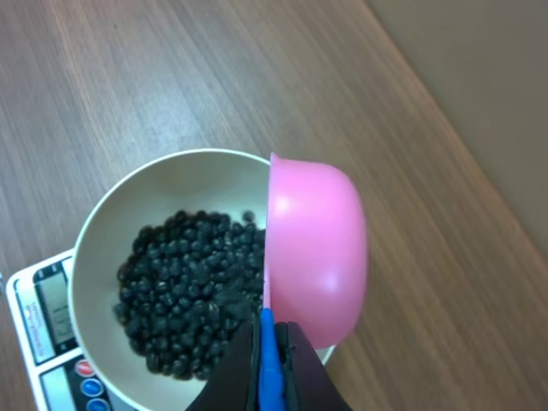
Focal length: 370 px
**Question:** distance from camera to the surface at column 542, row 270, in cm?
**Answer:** 38.6

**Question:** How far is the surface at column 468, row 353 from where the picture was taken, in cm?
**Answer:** 34.0

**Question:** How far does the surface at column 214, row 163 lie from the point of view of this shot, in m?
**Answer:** 0.263

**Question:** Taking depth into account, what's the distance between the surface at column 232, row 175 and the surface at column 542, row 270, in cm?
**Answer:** 34.4

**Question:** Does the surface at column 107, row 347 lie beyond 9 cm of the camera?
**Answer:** Yes.

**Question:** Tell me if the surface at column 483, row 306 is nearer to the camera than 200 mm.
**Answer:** No.

